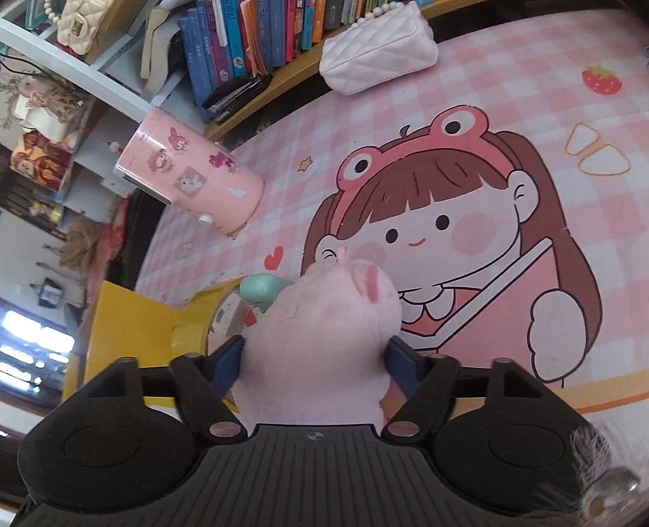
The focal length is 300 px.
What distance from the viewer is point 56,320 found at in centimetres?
178.3

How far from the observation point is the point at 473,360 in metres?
0.133

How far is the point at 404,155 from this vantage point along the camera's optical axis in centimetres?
21.8

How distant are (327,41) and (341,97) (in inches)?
2.85

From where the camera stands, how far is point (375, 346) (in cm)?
11.9

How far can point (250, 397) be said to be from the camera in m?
0.116

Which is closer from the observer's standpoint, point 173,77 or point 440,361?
point 440,361

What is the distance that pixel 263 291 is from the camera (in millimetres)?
165

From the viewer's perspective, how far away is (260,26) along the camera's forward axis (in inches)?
12.96

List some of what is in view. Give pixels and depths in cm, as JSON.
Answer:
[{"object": "pink plush toy", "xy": [324, 332], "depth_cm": 11.5}, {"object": "counter", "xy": [527, 101], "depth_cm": 15.6}]

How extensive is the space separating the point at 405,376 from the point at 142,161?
11.19 inches

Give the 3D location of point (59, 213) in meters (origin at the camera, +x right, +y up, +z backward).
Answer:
(-1.109, 0.245, -0.949)

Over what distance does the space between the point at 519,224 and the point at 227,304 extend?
0.563ft

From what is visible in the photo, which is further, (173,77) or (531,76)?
(173,77)

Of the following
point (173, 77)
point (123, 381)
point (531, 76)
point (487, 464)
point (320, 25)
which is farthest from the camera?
point (173, 77)

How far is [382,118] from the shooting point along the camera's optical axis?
0.826 ft

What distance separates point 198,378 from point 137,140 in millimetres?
256

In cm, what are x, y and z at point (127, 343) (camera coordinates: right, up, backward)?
(-17.9, -7.1, -24.6)
